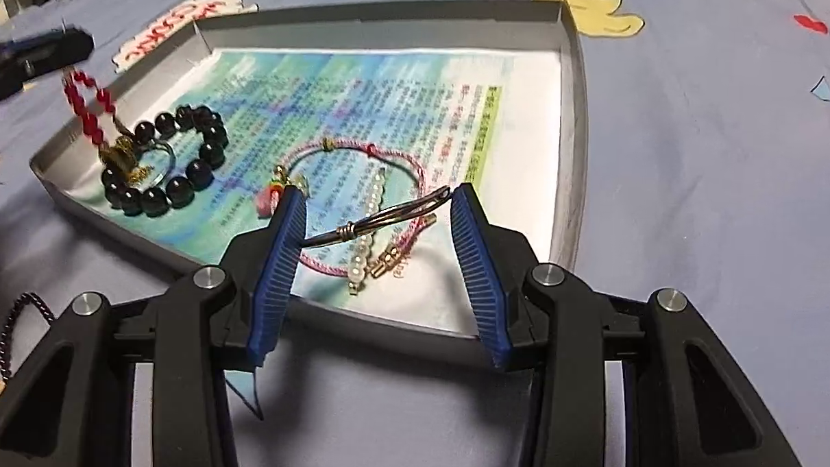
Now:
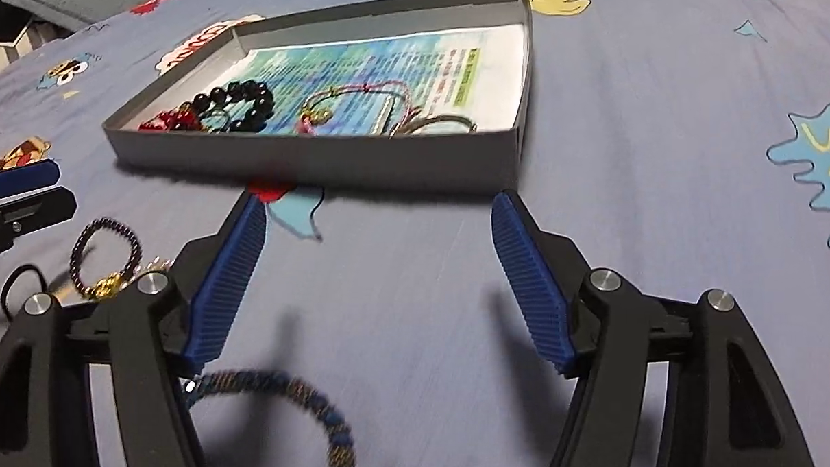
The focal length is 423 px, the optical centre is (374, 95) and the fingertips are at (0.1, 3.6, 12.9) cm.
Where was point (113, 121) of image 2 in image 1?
[42, 156]
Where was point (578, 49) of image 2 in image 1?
[632, 99]
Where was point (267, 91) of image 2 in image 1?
[220, 126]
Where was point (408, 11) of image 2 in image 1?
[410, 20]
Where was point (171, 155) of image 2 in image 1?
[96, 225]
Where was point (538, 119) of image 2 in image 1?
[579, 235]
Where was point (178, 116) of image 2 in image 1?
[113, 157]
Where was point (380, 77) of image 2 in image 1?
[365, 120]
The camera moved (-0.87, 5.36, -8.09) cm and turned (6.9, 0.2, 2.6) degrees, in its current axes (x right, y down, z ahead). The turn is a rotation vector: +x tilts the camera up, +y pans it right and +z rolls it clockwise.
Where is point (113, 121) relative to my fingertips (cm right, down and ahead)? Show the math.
Same point in image 1: (42, 156)
Lens distortion: too large to triangulate
Depth by eye ≈ 28.7 cm
Right of the camera ≈ -20.6 cm
Down from the camera ≈ 2.0 cm
Offset = (right, down, depth) - fingertips = (-20.6, 2.0, 28.7) - (0.1, 3.6, 12.9) = (-20.7, -1.6, 15.8) cm
Between the fingers? no
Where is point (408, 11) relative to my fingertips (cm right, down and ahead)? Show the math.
Same point in image 1: (410, 20)
Lens distortion: small
With the camera's turn undone = (410, 20) rotated by (-6.9, -0.2, -2.6) degrees = (406, 70)
Disparity in y = 70 - 11 = 59 px
Pixels from centre = 70 - 95 = -25 px
Depth = (focal length × move down - pixels from centre × move ahead) / disparity = (423 × 5.36 - (-25) × (-8.09)) / 59 = (2267.28 - 202.25) / 59 = 2065.03 / 59 = 35.0 cm
Right of the camera = (x - centre x) × depth / focal length = (408 - 374) × 35.0 / 423 = 2.8 cm
Down from the camera = (y - centre y) × depth / focal length = (11 - 95) × 35.0 / 423 = -7.0 cm
Offset = (right, down, depth) - fingertips = (2.8, -7.0, 35.0) - (0.1, 3.6, 12.9) = (2.7, -10.6, 22.1) cm
Between the fingers? no
